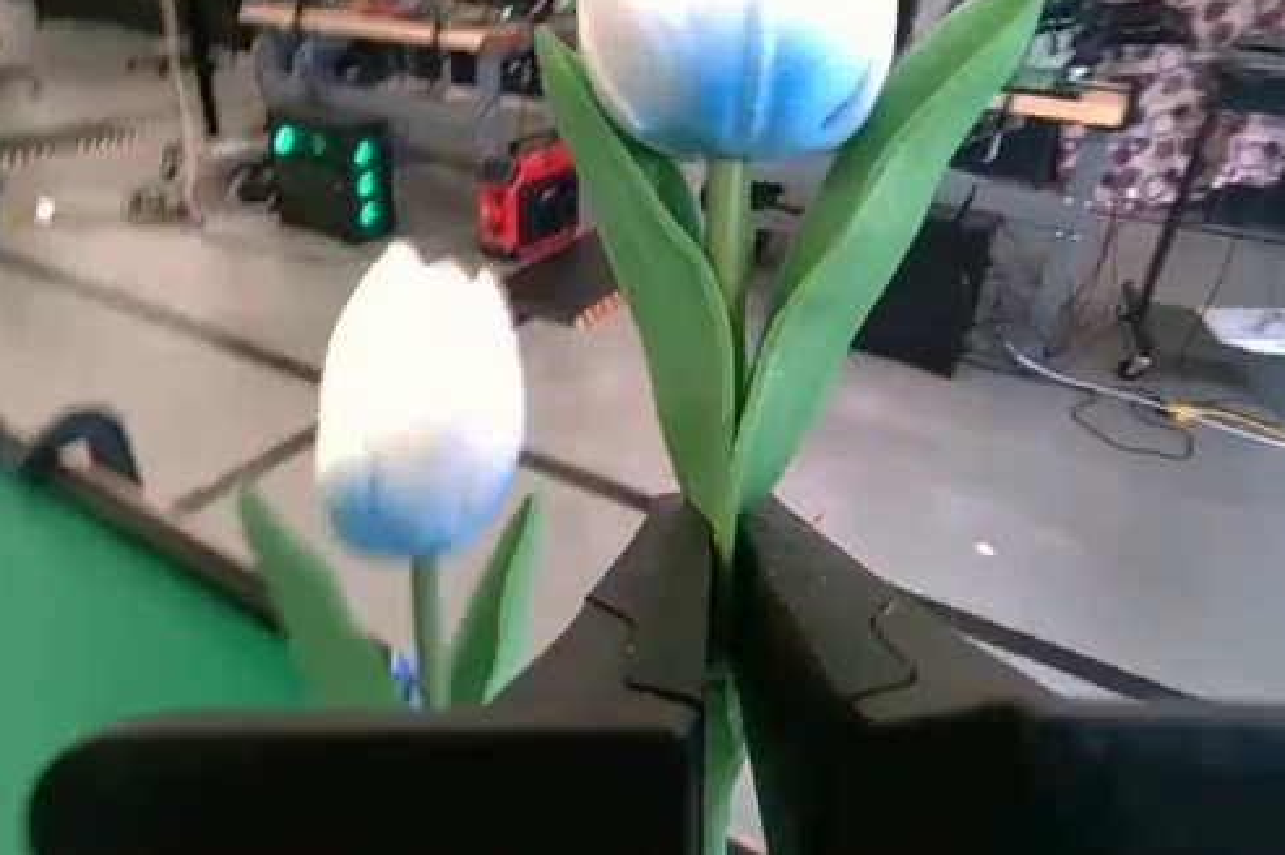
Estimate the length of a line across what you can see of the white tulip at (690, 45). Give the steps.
Real size ≈ 3.6 cm
Edge pixels: (579, 45), (892, 45)
Apparent size = 892 − 579 = 313 px
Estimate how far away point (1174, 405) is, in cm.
245.6
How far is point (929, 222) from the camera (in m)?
2.468
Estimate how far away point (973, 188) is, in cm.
252.4
